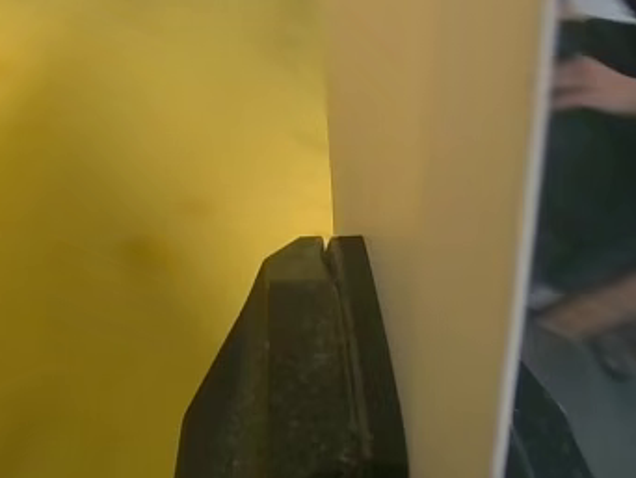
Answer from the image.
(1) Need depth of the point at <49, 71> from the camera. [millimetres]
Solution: 137 millimetres
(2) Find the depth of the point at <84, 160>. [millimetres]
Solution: 133 millimetres
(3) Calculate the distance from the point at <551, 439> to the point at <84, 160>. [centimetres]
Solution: 9.9 centimetres
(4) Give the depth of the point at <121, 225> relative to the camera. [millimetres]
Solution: 133 millimetres
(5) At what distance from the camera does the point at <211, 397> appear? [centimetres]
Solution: 6.7 centimetres
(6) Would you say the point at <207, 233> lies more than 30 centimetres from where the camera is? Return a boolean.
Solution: False
